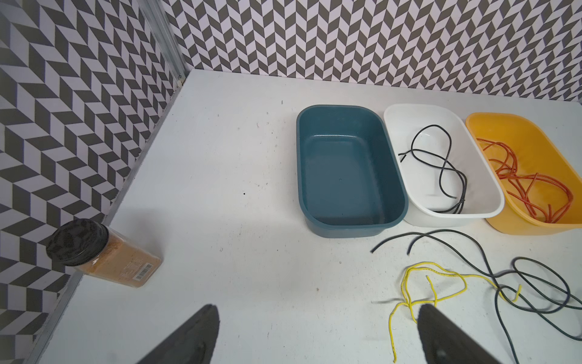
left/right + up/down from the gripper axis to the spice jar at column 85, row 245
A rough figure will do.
The gripper should go 225 mm left and 44 mm down.
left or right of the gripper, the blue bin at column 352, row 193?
right
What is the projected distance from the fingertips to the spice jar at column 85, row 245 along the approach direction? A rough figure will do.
Around 103 mm forward.
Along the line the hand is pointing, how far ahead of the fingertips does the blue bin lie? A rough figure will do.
Still 281 mm.
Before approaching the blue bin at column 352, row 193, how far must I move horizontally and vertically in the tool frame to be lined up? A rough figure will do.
To center the blue bin at column 352, row 193 on the tool axis, the gripper moves 82 mm right and 77 mm down.
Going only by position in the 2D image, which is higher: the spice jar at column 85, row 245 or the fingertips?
The spice jar at column 85, row 245 is higher in the 2D image.
